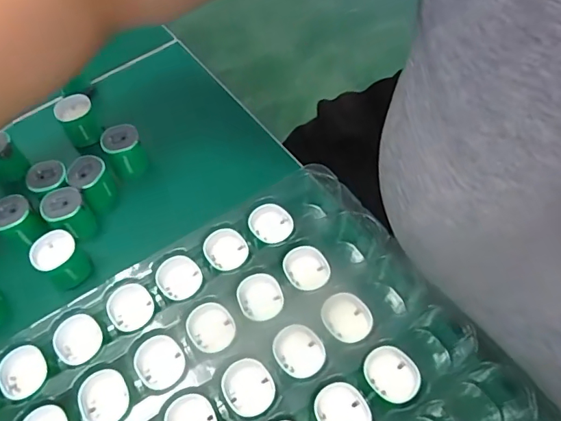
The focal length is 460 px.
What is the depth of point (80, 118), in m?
0.39
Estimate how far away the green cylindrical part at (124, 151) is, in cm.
37.2
